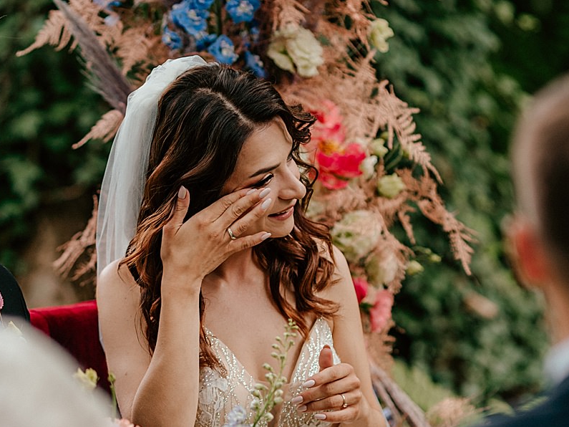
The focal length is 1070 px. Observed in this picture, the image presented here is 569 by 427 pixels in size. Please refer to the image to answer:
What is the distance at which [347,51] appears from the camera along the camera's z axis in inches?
132

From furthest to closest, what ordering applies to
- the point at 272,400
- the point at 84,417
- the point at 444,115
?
the point at 444,115
the point at 272,400
the point at 84,417

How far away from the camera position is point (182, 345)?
260 cm

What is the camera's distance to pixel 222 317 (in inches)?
114

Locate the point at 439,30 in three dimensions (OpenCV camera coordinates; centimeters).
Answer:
(75, -89, 521)

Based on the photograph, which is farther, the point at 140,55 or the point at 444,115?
the point at 444,115

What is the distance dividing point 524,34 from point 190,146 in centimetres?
471

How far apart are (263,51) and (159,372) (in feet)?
3.41

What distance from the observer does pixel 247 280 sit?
9.85 ft

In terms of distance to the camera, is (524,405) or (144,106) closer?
(144,106)

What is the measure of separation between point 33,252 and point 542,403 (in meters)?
3.51

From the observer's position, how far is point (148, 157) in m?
2.86

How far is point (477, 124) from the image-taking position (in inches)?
226

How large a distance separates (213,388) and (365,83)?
1.06 m

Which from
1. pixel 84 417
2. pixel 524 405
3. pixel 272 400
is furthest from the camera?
pixel 524 405

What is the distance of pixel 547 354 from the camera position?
596 centimetres

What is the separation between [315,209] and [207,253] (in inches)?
23.8

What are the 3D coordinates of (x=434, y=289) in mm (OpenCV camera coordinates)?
(745, 378, 5319)

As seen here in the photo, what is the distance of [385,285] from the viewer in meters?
3.36

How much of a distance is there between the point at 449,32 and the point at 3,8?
2.12 meters

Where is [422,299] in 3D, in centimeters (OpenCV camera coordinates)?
(68, 42, 528)

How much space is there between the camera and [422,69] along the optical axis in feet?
16.8

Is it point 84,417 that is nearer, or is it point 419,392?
point 84,417
